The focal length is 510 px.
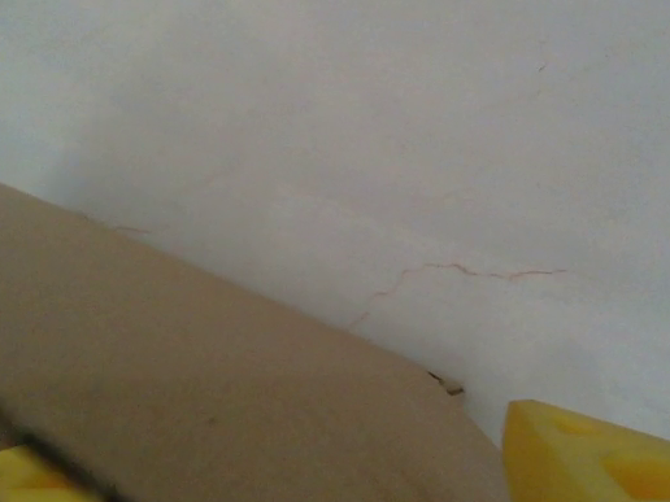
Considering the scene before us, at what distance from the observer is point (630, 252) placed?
0.21 metres

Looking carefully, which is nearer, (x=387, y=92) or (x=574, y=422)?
(x=574, y=422)

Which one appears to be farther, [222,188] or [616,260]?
[222,188]

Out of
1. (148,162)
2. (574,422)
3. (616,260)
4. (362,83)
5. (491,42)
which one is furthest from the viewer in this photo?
(148,162)

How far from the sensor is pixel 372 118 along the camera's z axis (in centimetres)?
26.9

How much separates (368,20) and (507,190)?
129 millimetres

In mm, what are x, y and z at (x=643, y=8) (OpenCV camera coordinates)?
(143, -112, 225)

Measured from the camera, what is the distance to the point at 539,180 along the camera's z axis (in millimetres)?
228

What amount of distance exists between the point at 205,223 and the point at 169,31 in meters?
0.15

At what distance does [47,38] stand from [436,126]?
32.5 centimetres

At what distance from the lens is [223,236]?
0.950ft

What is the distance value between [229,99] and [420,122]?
0.404ft

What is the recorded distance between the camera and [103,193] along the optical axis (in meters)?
0.33

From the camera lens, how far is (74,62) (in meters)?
0.38

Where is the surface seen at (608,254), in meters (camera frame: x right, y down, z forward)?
(0.116, 0.002, 0.210)

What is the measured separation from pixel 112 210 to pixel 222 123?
9.1 centimetres

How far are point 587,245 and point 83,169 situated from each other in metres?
0.31

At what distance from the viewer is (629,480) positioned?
0.233ft

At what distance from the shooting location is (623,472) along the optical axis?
7.0cm

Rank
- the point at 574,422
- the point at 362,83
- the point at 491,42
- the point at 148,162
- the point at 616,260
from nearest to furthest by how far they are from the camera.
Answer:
the point at 574,422 → the point at 616,260 → the point at 491,42 → the point at 362,83 → the point at 148,162

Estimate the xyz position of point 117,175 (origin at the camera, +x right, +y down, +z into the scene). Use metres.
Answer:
(-0.140, -0.049, 0.333)

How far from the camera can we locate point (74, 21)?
38.8 centimetres

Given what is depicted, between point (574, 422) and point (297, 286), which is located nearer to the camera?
point (574, 422)
